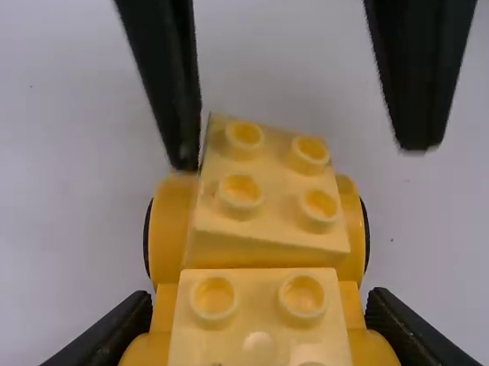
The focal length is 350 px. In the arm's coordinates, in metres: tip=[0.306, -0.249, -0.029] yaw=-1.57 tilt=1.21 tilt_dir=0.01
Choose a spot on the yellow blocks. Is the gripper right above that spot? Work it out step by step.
Yellow blocks: pixel (261, 348)
Where the gripper would land: (262, 309)
Offset right in the image ≈ 0.001 m
Offset up in the image ≈ -0.021 m
Image right, in the arm's axes = (cos(yaw), sin(yaw)) = (cos(-1.57), sin(-1.57)) = (0.001, -1.000)
Image up, in the arm's axes = (-sin(yaw), cos(yaw)) = (1.000, 0.001)
Move = offset right × image right + offset up × image up = 0.001 × (0.001, -1.000) + (-0.021) × (1.000, 0.001) = (-0.021, -0.001) m
Goal = tip + move = (0.306, -0.249) + (-0.021, -0.001) = (0.285, -0.250) m
Distance to move = √((-0.021)² + (-0.001)²) = 0.021 m
Lined up (within 0.02 m)? 0.021 ≥ 0.02, so no
